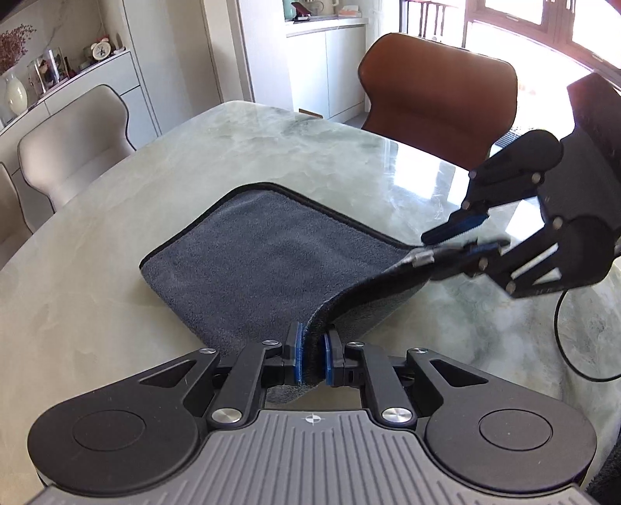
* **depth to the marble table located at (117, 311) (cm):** 26.3
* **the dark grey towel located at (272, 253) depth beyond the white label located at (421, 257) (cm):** 10.2
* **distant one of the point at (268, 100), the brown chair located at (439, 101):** point at (268, 100)
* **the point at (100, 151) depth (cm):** 81.5
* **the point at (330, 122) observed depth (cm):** 48.3
